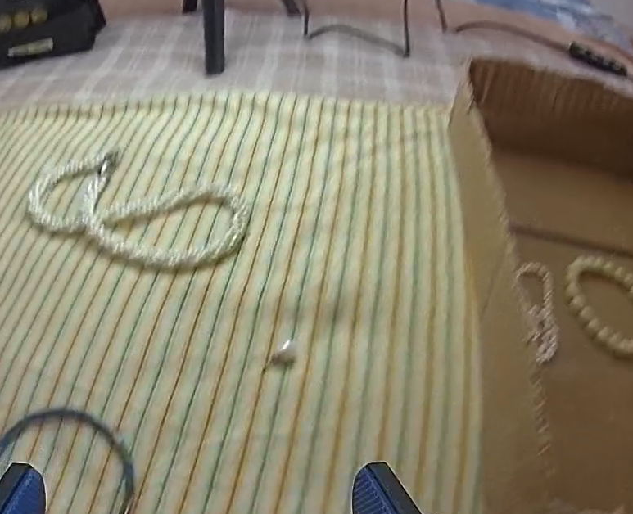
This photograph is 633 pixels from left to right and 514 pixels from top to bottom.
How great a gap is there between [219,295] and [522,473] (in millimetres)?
158

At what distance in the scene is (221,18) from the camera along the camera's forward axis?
37.6 centimetres

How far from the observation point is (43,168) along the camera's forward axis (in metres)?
0.299

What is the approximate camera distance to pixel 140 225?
0.270 m

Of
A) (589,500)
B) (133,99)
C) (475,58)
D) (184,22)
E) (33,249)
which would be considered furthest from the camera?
(184,22)

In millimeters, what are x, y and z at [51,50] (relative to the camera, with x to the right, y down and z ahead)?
(-235, -207, 403)

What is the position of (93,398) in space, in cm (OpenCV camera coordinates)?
(-9.8, 6.2, 20.1)

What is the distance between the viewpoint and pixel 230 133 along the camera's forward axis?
0.320m

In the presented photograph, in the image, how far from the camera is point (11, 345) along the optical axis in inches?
8.43

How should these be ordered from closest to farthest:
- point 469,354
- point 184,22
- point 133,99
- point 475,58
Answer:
point 469,354, point 475,58, point 133,99, point 184,22

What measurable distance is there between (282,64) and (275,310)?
9.22 inches

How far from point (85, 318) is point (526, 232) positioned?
0.242 meters

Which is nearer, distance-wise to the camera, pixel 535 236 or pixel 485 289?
pixel 485 289

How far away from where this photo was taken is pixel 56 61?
40.4 cm

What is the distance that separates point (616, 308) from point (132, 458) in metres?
0.260

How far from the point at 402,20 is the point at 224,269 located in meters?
0.349

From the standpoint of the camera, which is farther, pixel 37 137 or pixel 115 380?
pixel 37 137

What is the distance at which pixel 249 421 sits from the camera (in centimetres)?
20.1

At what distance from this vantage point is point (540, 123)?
0.308 meters

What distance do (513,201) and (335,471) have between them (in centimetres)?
19.0

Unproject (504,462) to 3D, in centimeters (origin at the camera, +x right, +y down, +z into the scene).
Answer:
(7.3, 7.2, 16.8)

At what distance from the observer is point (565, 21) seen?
569mm
